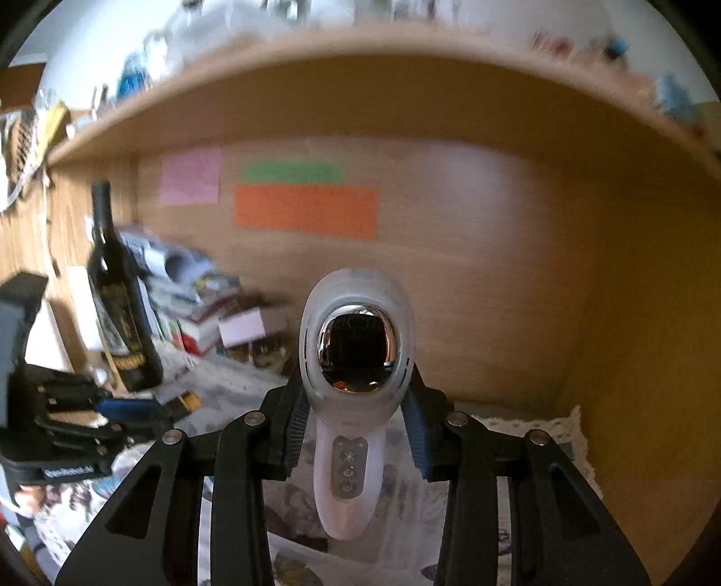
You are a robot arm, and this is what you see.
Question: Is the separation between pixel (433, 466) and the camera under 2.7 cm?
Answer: No

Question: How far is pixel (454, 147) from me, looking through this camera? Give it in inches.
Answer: Around 10 in

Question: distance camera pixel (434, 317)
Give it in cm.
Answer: Around 35 cm

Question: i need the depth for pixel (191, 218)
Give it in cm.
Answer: Around 38 cm

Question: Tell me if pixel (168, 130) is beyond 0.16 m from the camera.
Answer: Yes

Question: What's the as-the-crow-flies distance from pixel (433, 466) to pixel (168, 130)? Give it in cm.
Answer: Around 54 cm

